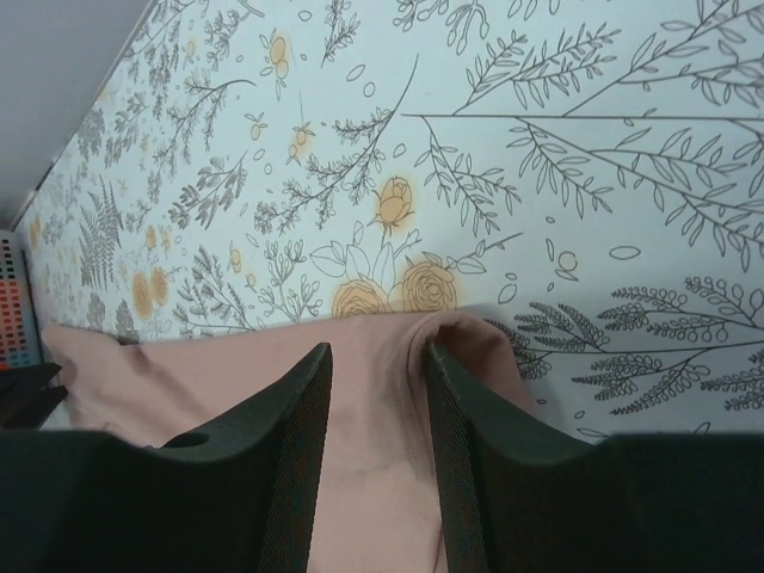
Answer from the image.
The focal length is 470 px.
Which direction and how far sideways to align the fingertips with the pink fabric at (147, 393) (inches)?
Left 7.6 inches
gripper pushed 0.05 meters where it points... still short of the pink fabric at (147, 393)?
Yes
